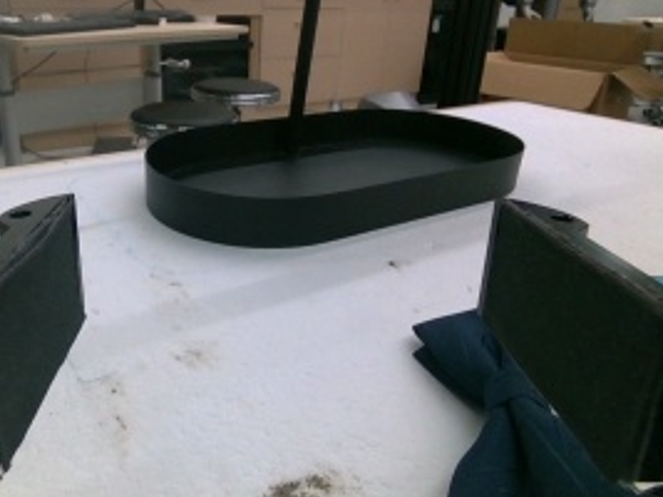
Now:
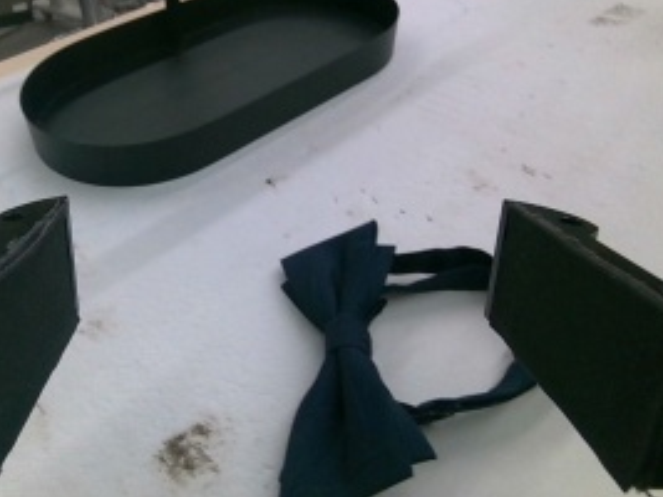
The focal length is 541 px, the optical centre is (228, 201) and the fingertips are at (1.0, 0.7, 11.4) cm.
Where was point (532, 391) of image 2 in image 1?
out of view
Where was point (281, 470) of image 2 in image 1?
out of view
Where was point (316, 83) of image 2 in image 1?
[437, 191]
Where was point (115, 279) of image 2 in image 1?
[219, 318]
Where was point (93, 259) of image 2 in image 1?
[196, 298]
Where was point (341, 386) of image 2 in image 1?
[518, 442]
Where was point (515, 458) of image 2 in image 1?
out of view
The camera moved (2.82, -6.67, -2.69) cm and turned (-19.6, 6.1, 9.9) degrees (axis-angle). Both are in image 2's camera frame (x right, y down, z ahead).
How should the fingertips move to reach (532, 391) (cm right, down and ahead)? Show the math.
In image 1: out of view, so can't triangulate
Depth ≈ 20.8 cm
Right of the camera = (x - centre x) * depth / focal length = (532 - 228) * 20.8 / 541 = 11.7 cm
Down from the camera = (y - centre y) * depth / focal length = (391 - 201) * 20.8 / 541 = 7.3 cm
Offset = (right, down, depth) - fingertips = (11.7, 7.3, 20.8) - (1.0, 0.7, 11.4) = (10.7, 6.6, 9.4) cm
Would closing now pinch that exact spot? no
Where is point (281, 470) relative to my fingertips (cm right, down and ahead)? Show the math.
In image 1: out of view, so can't triangulate
Depth ≈ 18.1 cm
Right of the camera = (x - centre x) * depth / focal length = (281 - 228) * 18.1 / 541 = 1.8 cm
Down from the camera = (y - centre y) * depth / focal length = (470 - 201) * 18.1 / 541 = 9.0 cm
Offset = (right, down, depth) - fingertips = (1.8, 9.0, 18.1) - (1.0, 0.7, 11.4) = (0.8, 8.3, 6.7) cm
Would closing now pinch that exact spot? no
